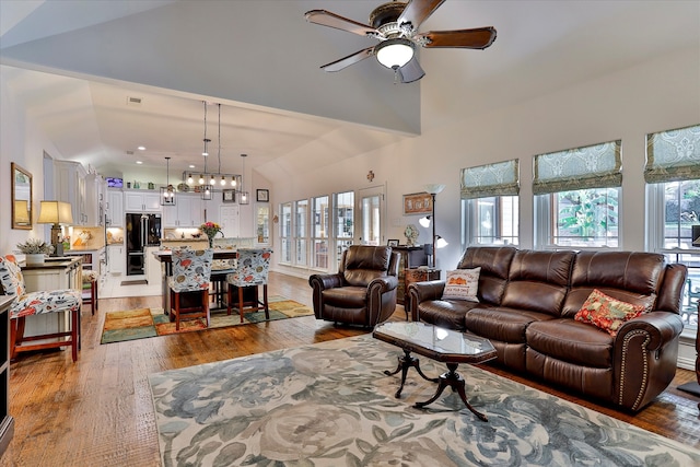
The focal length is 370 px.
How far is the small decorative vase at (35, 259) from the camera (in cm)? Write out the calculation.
Edges: (25, 258), (45, 258)
Real span ≈ 21.3 cm
Span in the image = 45 - 25 = 20 px
Distance from the camera = focal length * real span / span in the image = 370 * 21.3 / 20 = 394.1 cm
